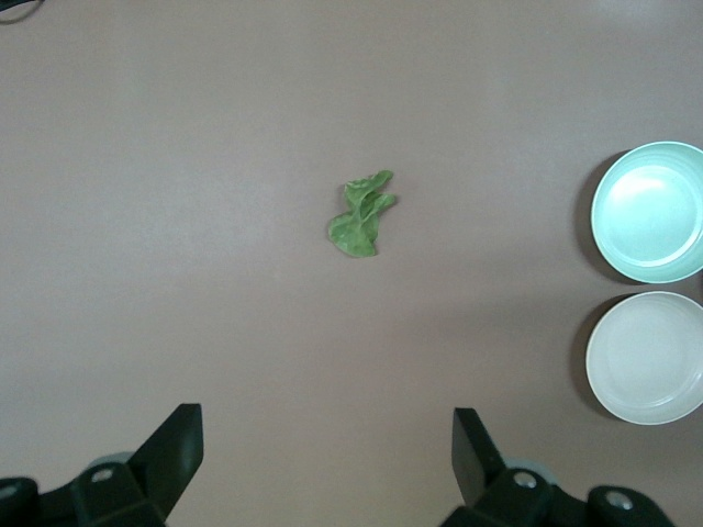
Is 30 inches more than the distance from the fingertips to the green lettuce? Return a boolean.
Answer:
True
